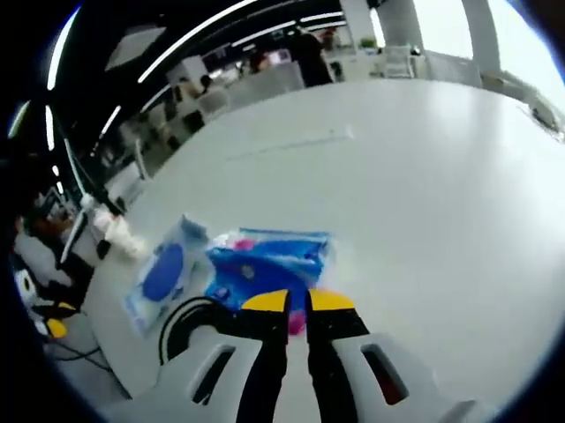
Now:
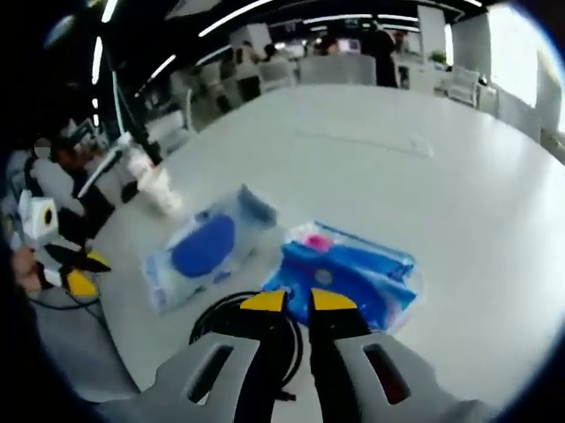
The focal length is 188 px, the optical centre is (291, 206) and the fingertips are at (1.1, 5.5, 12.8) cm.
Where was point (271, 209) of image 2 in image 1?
[202, 228]
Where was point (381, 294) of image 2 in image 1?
[297, 274]
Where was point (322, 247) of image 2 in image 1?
[247, 247]
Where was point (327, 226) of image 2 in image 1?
[251, 229]
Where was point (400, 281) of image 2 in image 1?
[314, 258]
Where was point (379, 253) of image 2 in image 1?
[295, 239]
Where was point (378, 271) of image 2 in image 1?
[292, 255]
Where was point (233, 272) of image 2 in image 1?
[184, 287]
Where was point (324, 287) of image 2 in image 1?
[251, 281]
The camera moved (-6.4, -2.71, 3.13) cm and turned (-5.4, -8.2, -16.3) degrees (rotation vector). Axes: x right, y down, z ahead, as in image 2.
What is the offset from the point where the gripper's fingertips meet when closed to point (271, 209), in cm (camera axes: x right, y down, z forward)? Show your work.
In image 1: (202, 228)
Lens distortion: too large to triangulate
Depth ~ 21.3 cm
Right of the camera = (x - centre x) * depth / focal length = (271 - 291) * 21.3 / 188 = -2.3 cm
Down from the camera = (y - centre y) * depth / focal length = (209 - 206) * 21.3 / 188 = 0.3 cm
From the fingertips = (right, down, depth) - fingertips = (-2.3, 0.3, 21.3) - (1.1, 5.5, 12.8) = (-3.4, -5.2, 8.5) cm
Between the fingers? no
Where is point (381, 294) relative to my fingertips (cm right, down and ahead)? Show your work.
In image 1: (297, 274)
Lens distortion: too large to triangulate
Depth ~ 13.3 cm
Right of the camera ~ 7.6 cm
Down from the camera ~ 7.4 cm
From the fingertips = (right, down, depth) - fingertips = (7.6, 7.4, 13.3) - (1.1, 5.5, 12.8) = (6.5, 1.9, 0.5) cm
Between the fingers? no
